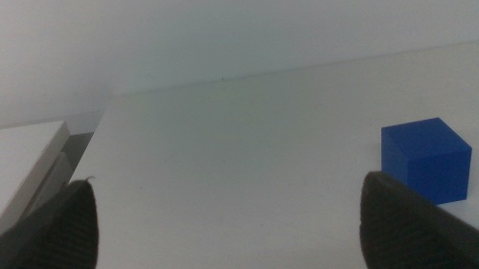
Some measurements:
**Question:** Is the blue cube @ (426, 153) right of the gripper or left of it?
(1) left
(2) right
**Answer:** 2

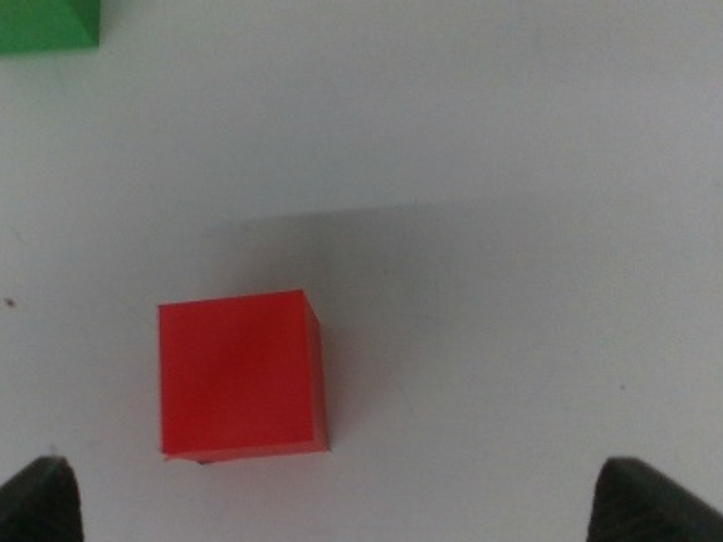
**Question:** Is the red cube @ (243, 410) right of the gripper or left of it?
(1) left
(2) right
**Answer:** 1

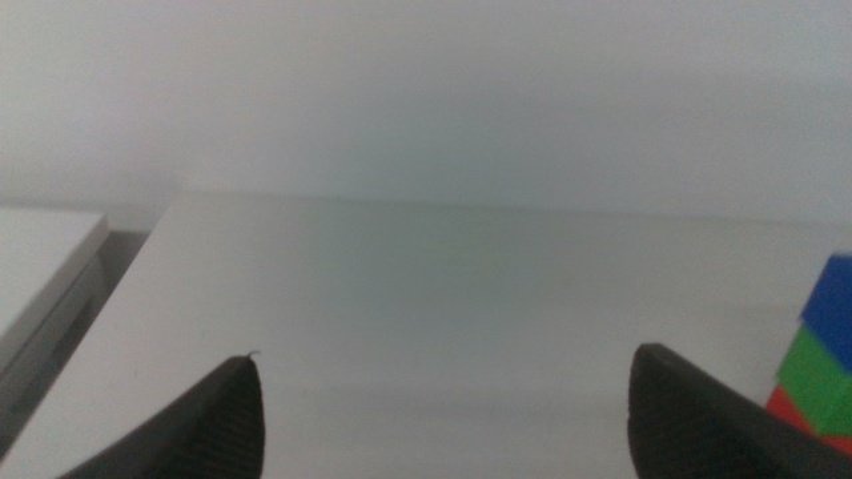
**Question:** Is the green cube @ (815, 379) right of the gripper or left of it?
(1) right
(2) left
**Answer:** 1

